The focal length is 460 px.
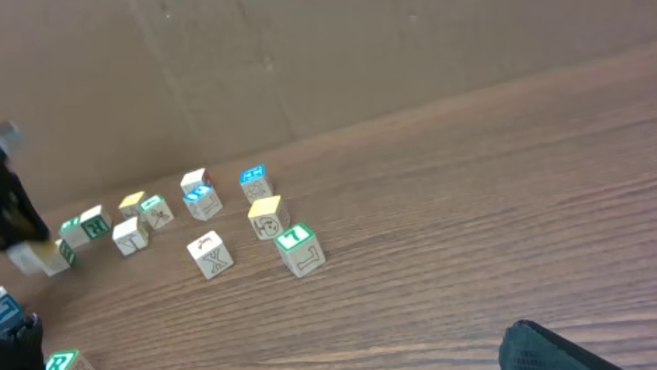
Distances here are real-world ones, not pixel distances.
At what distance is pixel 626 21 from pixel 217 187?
0.520m

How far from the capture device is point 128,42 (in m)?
0.590

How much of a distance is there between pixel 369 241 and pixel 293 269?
0.071 metres

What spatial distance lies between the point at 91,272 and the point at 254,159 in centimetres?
25.8

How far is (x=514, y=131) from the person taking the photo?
0.479 m

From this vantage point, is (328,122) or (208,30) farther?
(328,122)

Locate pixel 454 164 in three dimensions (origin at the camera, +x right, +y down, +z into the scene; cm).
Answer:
(12.4, -2.1, 46.5)

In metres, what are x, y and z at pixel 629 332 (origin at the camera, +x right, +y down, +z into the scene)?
(0.165, 0.082, 0.268)

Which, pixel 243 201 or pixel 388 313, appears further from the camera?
pixel 243 201

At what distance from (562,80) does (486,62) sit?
85 mm

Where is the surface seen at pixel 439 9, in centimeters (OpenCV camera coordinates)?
(12.8, -20.6, 53.9)

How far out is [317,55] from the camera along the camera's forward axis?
0.579m

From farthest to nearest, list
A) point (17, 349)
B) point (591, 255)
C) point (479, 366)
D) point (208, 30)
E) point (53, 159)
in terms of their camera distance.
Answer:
point (53, 159) → point (208, 30) → point (591, 255) → point (479, 366) → point (17, 349)

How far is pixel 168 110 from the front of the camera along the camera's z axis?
64.0 cm

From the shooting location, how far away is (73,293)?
49.3cm

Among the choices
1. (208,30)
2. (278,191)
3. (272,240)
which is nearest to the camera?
(272,240)

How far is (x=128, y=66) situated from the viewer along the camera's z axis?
0.609 m

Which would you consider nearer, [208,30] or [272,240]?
[272,240]

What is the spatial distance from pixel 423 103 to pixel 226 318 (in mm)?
375

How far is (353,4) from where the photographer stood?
1.784 ft

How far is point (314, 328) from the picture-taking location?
341 millimetres

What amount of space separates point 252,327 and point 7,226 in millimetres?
260

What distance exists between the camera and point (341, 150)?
573 mm
